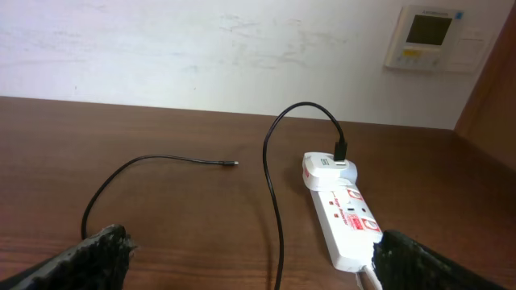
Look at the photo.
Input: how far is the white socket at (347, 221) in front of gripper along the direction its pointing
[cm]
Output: Looks like 17 centimeters.
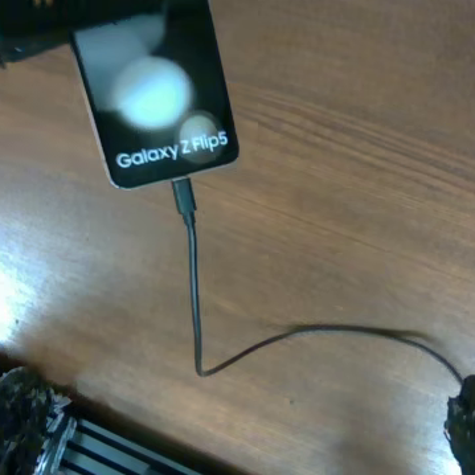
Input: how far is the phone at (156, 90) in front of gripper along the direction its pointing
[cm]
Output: Looks like 15 centimeters.
